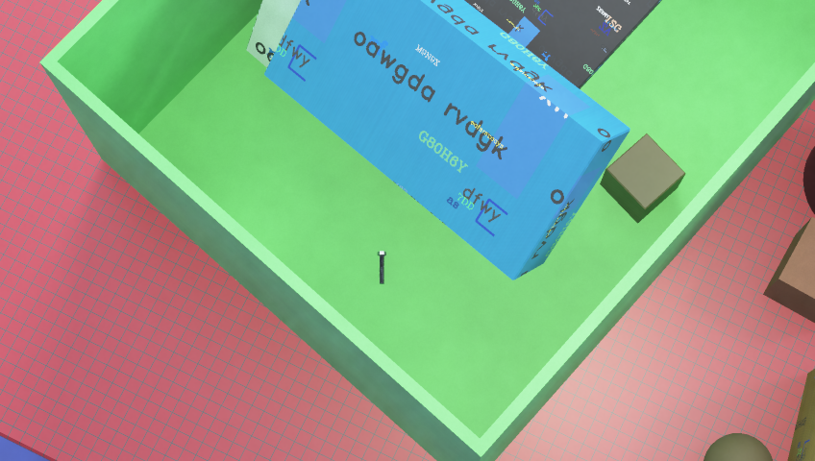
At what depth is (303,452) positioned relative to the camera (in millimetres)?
942

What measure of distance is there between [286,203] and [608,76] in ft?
0.700

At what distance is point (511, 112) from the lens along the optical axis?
79.9 cm

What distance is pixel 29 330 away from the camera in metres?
0.960

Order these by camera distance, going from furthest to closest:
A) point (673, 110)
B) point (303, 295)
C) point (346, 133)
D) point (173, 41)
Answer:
point (673, 110) > point (173, 41) > point (346, 133) > point (303, 295)

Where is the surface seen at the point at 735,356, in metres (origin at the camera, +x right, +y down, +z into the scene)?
(0.194, 0.075, 0.955)

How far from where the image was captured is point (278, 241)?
97.0 cm

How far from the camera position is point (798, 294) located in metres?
0.929

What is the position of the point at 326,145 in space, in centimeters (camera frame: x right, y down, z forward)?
(-5.0, -5.2, 98.5)

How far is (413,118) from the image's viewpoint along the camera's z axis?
82.9 cm

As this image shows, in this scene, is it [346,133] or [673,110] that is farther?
[673,110]

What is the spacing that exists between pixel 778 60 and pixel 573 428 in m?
0.264

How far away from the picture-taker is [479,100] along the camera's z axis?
80.6 centimetres

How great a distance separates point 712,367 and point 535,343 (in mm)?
105

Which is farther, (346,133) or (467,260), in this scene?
(467,260)

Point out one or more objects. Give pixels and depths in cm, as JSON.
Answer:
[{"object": "box", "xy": [452, 117], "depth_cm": 81.7}]

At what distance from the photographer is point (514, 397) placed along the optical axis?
946 millimetres

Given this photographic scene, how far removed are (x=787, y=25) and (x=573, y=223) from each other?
0.187m
